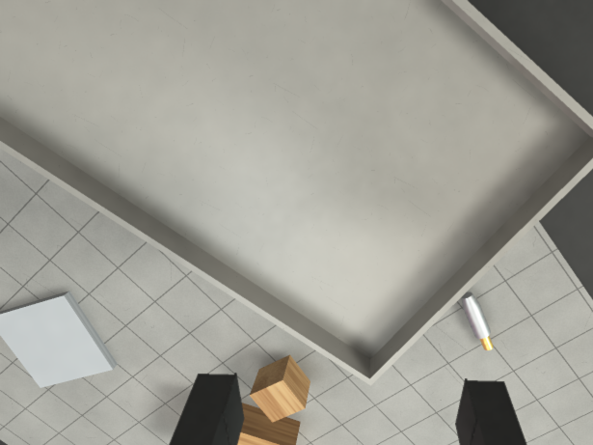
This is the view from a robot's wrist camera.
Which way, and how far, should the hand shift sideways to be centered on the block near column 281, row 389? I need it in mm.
39mm to the left

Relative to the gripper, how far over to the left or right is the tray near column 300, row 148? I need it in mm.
25mm to the left

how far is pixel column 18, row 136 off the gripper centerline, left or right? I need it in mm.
158mm to the left

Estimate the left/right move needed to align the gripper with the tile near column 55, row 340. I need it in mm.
176mm to the left

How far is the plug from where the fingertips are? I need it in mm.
approximately 112mm

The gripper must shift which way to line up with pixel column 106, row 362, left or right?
left

